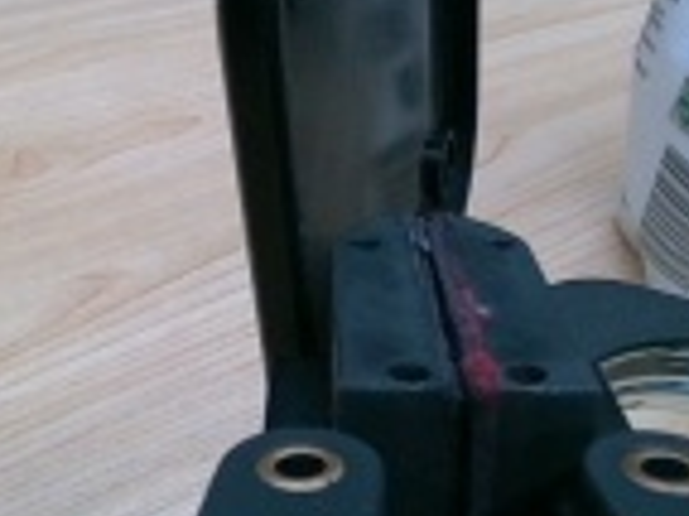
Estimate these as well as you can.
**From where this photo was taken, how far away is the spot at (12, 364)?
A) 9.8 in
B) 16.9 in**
A

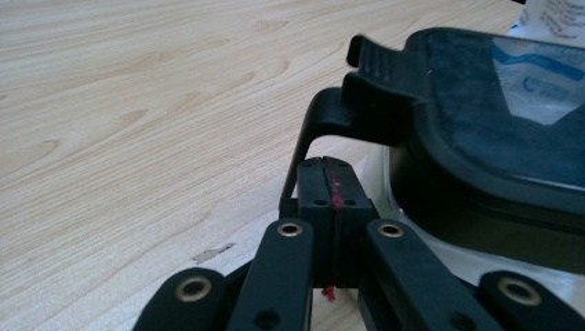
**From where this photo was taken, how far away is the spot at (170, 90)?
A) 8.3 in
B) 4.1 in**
A

